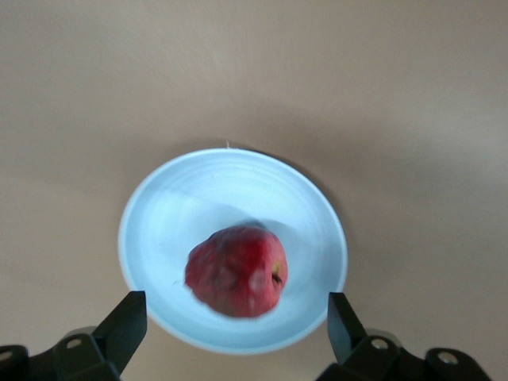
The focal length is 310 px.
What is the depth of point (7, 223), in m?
0.308
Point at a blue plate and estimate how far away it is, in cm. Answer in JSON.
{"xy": [229, 198], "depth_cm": 27.6}
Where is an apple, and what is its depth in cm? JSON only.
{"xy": [236, 271], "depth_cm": 21.7}
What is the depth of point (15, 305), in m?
0.340
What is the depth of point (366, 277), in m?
0.289
